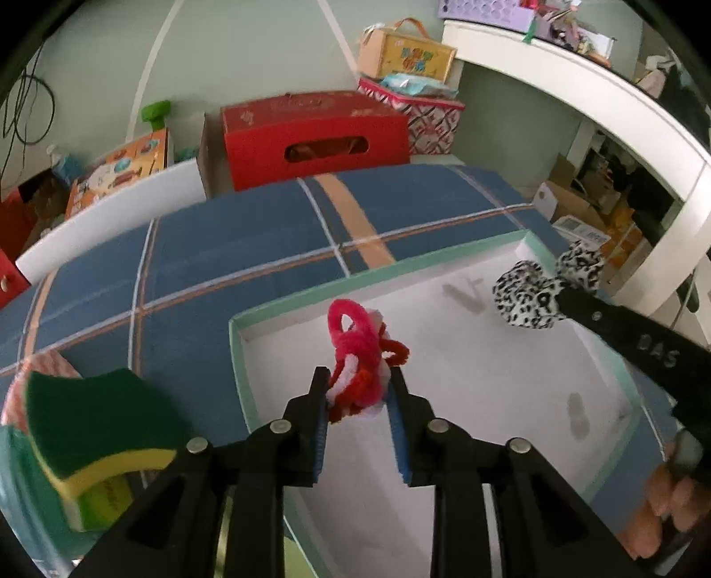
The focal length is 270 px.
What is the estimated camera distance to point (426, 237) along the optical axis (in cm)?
26.3

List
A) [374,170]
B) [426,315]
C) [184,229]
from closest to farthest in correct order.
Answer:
[426,315]
[184,229]
[374,170]

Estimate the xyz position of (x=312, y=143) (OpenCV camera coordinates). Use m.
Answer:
(-0.067, -0.262, 0.384)

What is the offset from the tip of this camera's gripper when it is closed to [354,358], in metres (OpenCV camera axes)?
(0.000, -0.014, -0.024)

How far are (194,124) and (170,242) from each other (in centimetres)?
41.7

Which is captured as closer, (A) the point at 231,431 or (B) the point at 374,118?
(A) the point at 231,431

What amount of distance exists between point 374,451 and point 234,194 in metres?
0.314

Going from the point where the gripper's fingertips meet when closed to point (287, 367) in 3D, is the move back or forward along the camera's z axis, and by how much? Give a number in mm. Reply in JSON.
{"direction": "forward", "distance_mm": 45}

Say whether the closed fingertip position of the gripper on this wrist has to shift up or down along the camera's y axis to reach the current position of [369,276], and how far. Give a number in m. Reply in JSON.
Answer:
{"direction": "up", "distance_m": 0.056}

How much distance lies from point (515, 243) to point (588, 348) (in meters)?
0.135

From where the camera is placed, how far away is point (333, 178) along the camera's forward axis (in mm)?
325

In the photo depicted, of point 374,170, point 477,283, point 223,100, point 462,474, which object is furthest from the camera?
point 223,100

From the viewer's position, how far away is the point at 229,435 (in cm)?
14.8

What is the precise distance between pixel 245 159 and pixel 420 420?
0.416 metres

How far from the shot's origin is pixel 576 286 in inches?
5.03

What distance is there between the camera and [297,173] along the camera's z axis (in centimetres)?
39.6

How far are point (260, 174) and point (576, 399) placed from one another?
0.487 metres

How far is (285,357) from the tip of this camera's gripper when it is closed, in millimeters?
67

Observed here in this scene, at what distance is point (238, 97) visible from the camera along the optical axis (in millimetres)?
441

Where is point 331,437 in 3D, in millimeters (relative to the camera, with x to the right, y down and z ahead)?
(-14, 79, 152)

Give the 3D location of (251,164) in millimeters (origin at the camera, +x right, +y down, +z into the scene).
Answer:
(-157, -216, 357)

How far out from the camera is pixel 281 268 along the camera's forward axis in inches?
8.95

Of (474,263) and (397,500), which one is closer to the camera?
(397,500)

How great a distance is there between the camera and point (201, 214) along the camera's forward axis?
0.882 ft

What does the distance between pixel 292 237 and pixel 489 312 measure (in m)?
0.191

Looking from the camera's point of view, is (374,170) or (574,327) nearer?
(574,327)

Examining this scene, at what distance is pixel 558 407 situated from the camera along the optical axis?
0.166 meters
